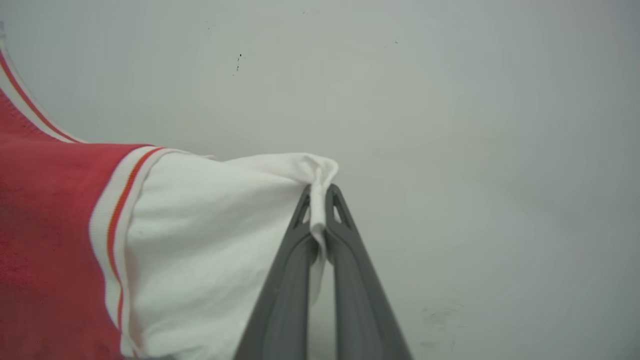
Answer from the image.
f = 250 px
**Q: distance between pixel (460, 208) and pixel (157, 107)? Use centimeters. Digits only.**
72.3

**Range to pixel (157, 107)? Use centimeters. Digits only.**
55.4

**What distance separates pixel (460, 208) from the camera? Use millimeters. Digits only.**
535

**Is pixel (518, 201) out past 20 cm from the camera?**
yes

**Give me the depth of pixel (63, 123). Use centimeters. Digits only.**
59.5

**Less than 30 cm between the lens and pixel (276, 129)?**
no

